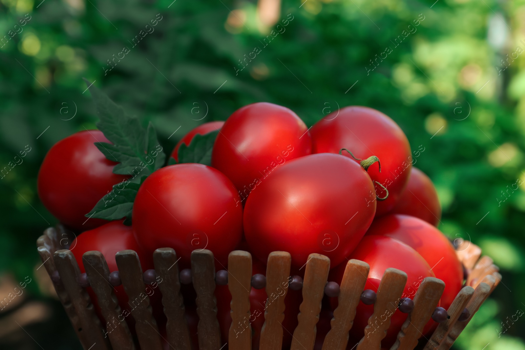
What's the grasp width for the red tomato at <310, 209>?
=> Best guess: 5.9 cm.
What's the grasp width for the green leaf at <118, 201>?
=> Best guess: 2.2 cm.
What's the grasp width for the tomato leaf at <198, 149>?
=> Best guess: 1.9 cm.
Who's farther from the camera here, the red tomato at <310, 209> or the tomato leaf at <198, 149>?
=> The tomato leaf is more distant.
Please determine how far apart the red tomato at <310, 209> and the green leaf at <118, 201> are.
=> They're about 11.0 cm apart.
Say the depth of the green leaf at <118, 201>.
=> Roughly 32.3 cm.
